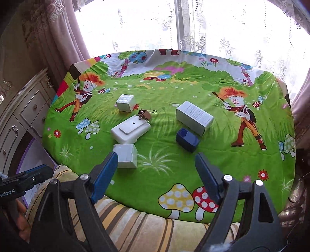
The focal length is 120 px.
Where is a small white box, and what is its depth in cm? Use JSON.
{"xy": [125, 102], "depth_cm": 32.3}
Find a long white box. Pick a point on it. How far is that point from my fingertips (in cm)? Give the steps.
Where the fingertips would meet: at (157, 153), depth ≈ 12.9 cm
Long white box: at (194, 117), depth ≈ 25.6 cm
Forward = object depth − fingertip depth = 25.6 − 12.9 = 12.7 cm
Right of the fingertips ≈ 8.3 cm
Down from the fingertips ≈ -4.4 cm
Distance = √(forward² + right² + down²) = √(12.7² + 8.3² + (-4.4)²) = 15.8 cm
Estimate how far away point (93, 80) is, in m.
0.483
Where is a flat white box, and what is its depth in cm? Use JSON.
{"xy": [130, 130], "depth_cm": 26.7}
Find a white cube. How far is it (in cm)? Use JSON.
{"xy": [125, 155], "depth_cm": 21.5}
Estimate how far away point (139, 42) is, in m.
0.599
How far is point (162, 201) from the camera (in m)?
0.180
